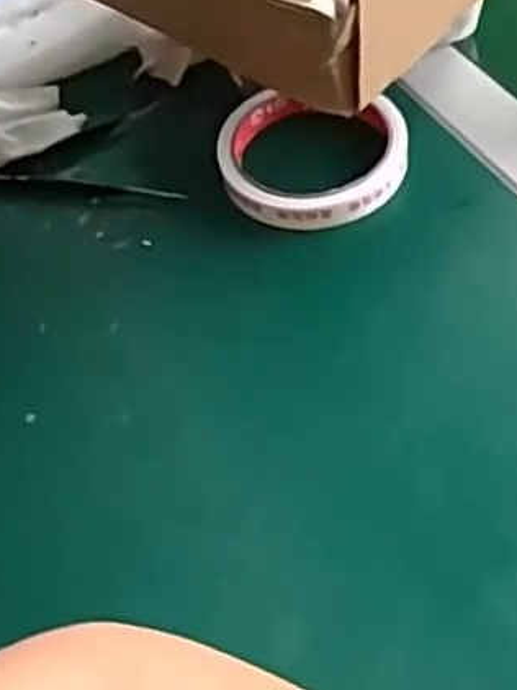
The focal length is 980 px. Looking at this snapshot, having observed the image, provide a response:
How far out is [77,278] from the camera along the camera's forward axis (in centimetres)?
45.9

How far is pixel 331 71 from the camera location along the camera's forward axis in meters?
0.383

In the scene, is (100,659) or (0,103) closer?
(100,659)

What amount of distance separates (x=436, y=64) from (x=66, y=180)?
20.4 cm

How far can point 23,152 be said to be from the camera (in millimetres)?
505

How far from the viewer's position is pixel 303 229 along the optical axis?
456 millimetres

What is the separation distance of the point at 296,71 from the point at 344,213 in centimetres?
8.5

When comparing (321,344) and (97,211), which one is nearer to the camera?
(321,344)

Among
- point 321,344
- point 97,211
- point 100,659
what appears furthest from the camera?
point 97,211

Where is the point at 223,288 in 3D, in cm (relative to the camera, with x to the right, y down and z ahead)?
(-1.6, -2.6, 44.7)

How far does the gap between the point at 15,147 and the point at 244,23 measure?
0.558 ft

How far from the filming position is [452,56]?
51.3 centimetres

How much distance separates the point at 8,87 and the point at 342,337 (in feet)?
0.780

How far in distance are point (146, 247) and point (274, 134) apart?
9.6 cm

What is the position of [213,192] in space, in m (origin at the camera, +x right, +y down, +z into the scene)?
(-0.022, -0.075, 0.473)

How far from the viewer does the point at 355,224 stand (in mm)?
454

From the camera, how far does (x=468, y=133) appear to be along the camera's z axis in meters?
0.468

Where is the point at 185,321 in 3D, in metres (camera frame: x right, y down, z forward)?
(-0.033, -0.011, 0.443)

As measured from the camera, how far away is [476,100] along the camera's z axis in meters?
0.486

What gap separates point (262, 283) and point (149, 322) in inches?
2.13

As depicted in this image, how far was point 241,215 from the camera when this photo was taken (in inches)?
18.31

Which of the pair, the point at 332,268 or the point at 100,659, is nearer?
the point at 100,659

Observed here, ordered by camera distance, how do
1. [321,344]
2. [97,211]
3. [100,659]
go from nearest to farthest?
[100,659] < [321,344] < [97,211]
